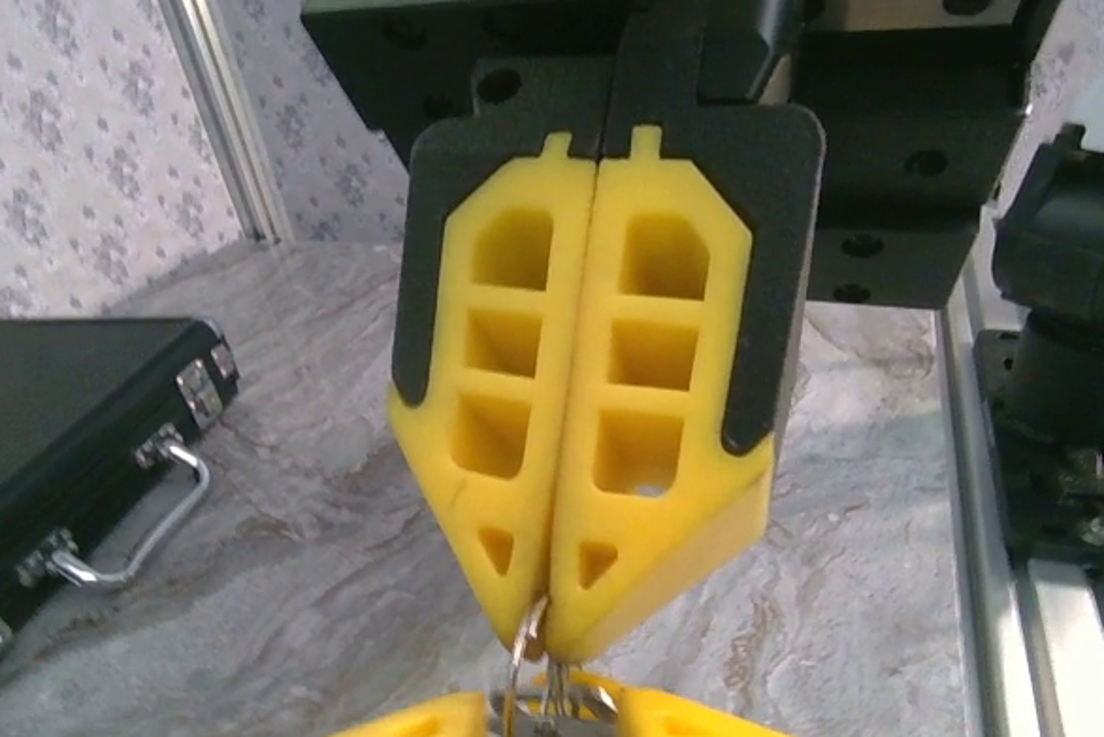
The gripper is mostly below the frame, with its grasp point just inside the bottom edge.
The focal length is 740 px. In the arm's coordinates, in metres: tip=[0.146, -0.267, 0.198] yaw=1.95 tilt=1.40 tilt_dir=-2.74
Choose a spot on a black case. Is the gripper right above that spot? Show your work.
Black case: at (44, 409)
Where the gripper would land: below the image
Error right in the image ≈ -0.305 m
Error up in the image ≈ 0.301 m
Image right, in the arm's axes = (cos(yaw), sin(yaw)) = (cos(1.95), sin(1.95)) = (-0.370, 0.929)
Image up, in the arm's axes = (-sin(yaw), cos(yaw)) = (-0.929, -0.370)
Move = error right * image right + error up * image up = -0.305 * (-0.370, 0.929) + 0.301 * (-0.929, -0.370) = (-0.167, -0.395) m
New position = tip + move = (0.146, -0.267) + (-0.167, -0.395) = (-0.021, -0.662) m
Length of the move = sqrt((-0.167)^2 + (-0.395)^2) = 0.429 m
Lined up (within 0.02 m)? 0.429 >= 0.02, so no
